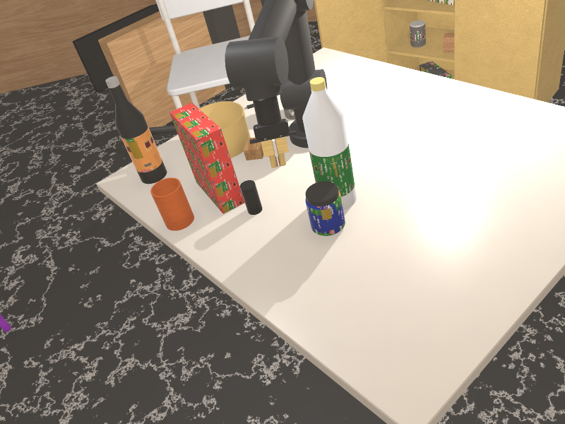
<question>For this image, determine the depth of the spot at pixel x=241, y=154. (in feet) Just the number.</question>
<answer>4.9</answer>
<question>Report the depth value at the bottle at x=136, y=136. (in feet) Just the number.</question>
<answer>4.5</answer>
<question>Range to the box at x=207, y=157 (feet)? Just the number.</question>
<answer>4.0</answer>
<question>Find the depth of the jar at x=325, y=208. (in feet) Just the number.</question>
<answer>3.7</answer>
